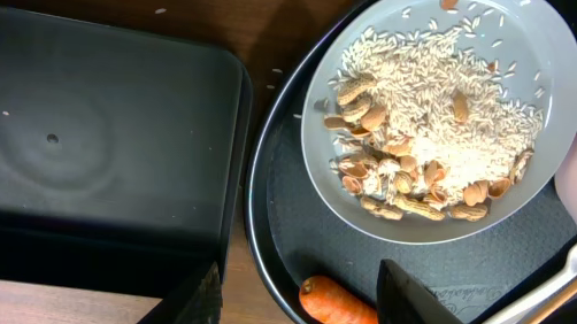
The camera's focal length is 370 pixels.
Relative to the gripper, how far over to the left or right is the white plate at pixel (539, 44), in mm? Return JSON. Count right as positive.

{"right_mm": 152}

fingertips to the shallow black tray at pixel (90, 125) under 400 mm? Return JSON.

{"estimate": true}

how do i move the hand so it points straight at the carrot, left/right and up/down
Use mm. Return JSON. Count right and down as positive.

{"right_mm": 23, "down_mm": 169}

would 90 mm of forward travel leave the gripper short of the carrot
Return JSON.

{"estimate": true}

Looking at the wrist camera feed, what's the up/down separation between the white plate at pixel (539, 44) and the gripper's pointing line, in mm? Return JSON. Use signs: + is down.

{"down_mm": -27}

